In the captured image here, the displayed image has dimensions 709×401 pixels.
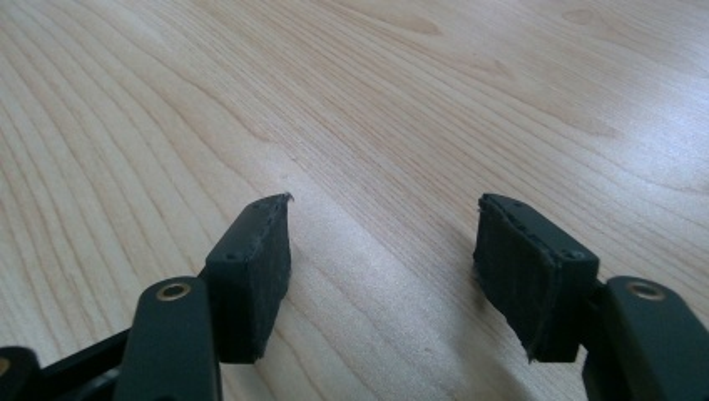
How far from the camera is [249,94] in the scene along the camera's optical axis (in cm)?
14.6

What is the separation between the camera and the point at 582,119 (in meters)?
0.137

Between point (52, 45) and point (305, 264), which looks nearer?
point (305, 264)

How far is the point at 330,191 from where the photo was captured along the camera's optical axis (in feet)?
0.400

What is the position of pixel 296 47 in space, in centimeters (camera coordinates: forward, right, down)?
(16.1, -2.5, -6.8)

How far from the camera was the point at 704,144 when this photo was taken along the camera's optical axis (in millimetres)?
131

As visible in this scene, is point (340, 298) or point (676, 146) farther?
point (676, 146)

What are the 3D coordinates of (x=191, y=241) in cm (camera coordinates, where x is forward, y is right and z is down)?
(11.3, -5.0, 1.3)

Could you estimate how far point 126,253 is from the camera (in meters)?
0.111

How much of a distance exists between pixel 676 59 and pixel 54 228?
0.811 feet

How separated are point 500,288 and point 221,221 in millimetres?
84

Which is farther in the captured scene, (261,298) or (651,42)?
(651,42)

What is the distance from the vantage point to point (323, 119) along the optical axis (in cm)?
13.9

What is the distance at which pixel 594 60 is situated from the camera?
0.508 feet

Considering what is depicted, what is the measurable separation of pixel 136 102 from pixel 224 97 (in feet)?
0.116

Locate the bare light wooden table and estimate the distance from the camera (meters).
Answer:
[377, 101], 0.143 meters

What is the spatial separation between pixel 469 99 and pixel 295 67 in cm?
7.3

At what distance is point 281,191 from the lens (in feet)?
0.400
